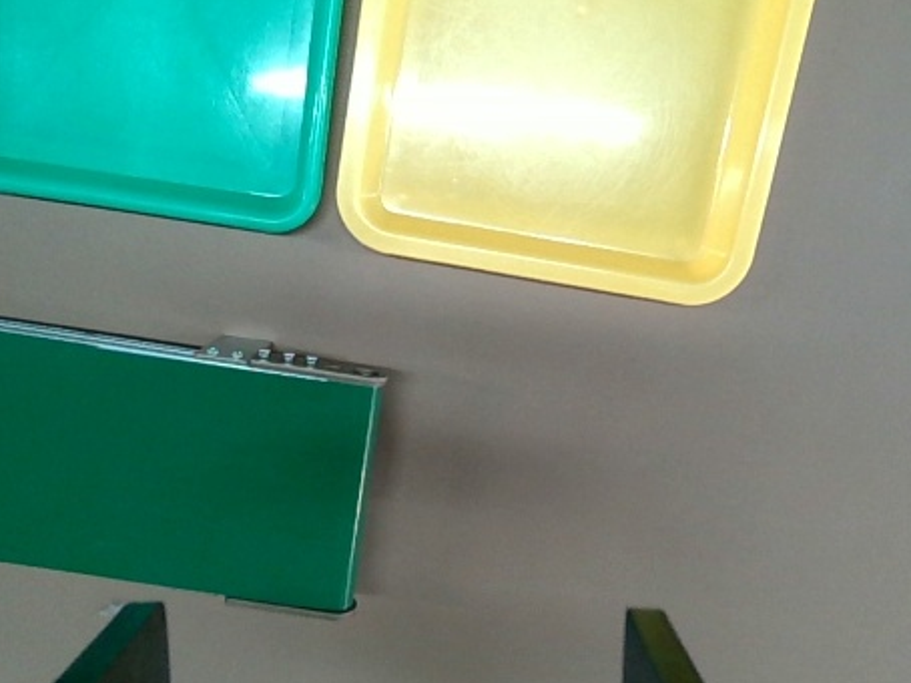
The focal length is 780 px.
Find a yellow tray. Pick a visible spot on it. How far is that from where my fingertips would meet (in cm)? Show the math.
Where the fingertips would meet: at (403, 628), depth: about 16.4 cm
Yellow tray: at (580, 41), depth: about 48.8 cm
Ahead = object depth - fingertip depth = 48.8 - 16.4 = 32.4 cm
Right of the fingertips: about 9.0 cm
Down from the fingertips: about -25.1 cm
Total distance = sqrt(ahead^2 + right^2 + down^2) = sqrt(32.4^2 + 9.0^2 + (-25.1)^2) = 42.0 cm
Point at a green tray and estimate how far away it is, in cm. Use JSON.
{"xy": [135, 15], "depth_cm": 48.9}
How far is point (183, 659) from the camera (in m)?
0.579
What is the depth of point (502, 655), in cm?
57.4
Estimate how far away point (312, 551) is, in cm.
48.6
